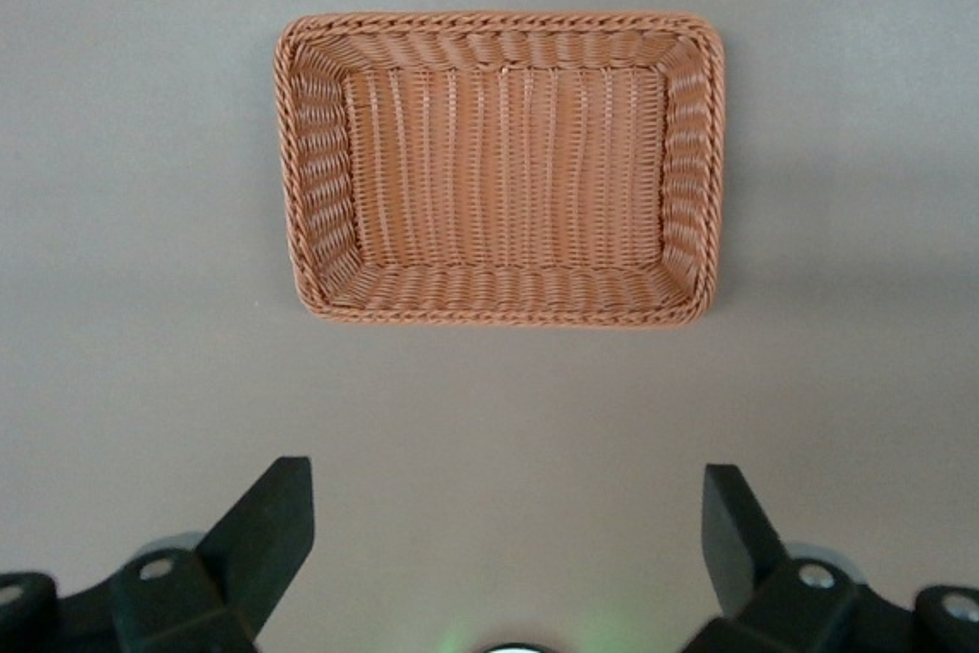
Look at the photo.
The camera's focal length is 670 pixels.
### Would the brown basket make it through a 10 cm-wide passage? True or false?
False

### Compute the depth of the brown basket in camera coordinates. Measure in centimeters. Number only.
58.0

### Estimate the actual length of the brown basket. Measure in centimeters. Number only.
34.5

